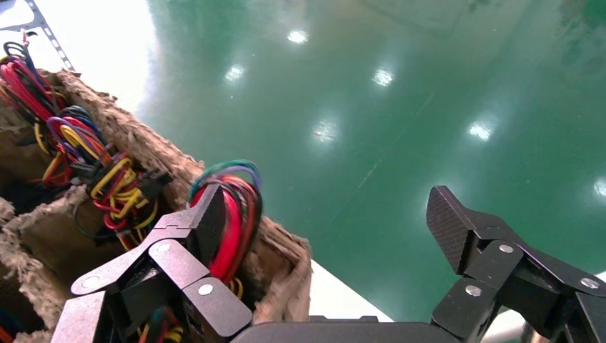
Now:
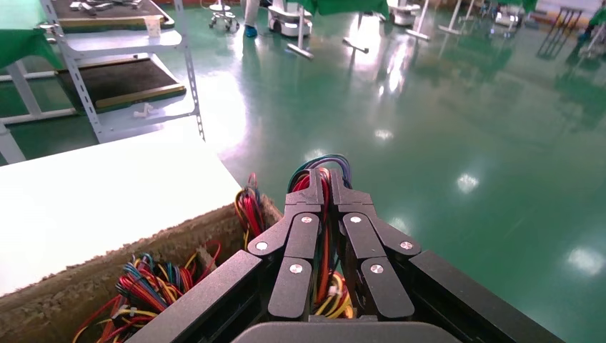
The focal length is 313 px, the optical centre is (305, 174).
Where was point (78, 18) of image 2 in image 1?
out of view
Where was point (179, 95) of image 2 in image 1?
[8, 0]
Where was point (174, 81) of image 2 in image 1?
out of view
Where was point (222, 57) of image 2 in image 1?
out of view
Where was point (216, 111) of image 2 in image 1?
[82, 25]
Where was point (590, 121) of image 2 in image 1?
out of view
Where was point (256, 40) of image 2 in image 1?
out of view
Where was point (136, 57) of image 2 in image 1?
out of view
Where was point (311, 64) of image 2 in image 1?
out of view
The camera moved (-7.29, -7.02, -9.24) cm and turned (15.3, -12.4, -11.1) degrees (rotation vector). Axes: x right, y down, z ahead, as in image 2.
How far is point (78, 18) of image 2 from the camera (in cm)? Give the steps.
Same point in image 1: out of view, so can't triangulate
Estimated depth ≈ 138.5 cm
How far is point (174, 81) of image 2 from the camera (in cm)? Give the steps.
Same point in image 1: out of view, so can't triangulate
Estimated depth ≈ 178.3 cm
